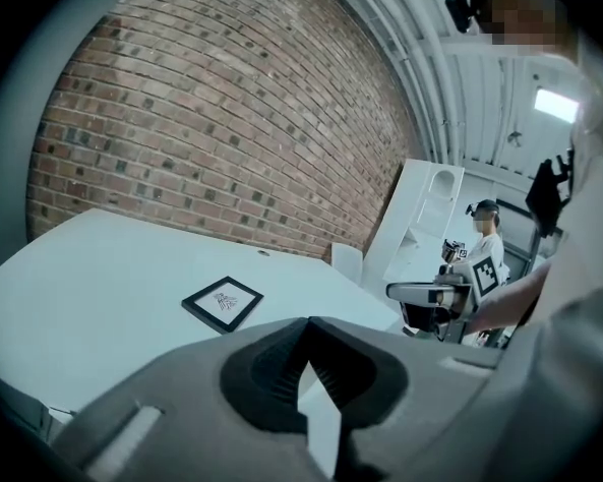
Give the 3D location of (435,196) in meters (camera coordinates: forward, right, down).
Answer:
(0.999, 1.110, -0.378)

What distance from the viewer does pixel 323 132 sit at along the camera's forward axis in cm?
72.9

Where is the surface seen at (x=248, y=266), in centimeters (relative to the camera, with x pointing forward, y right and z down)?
(51.6, -18.4, 8.9)

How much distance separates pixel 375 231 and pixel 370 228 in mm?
132

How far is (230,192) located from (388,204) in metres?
1.444

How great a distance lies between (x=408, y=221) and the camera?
1.120 m

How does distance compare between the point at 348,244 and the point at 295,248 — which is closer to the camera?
the point at 295,248

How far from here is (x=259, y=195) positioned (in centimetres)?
68.5

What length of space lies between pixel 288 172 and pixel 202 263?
555mm

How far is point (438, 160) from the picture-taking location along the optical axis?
1577 millimetres

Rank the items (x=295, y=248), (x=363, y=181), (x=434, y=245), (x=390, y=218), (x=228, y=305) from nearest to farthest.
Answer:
(x=228, y=305), (x=295, y=248), (x=363, y=181), (x=390, y=218), (x=434, y=245)

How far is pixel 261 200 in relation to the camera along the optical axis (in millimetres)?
701

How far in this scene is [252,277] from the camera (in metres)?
0.463

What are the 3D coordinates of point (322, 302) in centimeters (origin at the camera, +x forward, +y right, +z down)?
(48.7, 7.0, 20.6)

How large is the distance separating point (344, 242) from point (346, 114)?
898 mm

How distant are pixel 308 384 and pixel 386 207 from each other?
5.217ft

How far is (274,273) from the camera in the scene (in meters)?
0.555

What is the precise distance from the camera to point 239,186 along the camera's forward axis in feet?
2.028

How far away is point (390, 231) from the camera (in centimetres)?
122.1

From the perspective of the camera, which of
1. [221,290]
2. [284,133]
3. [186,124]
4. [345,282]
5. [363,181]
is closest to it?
[221,290]

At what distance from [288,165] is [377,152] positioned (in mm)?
802

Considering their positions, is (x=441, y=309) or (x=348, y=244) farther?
(x=348, y=244)

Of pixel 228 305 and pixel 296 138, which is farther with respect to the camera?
pixel 296 138
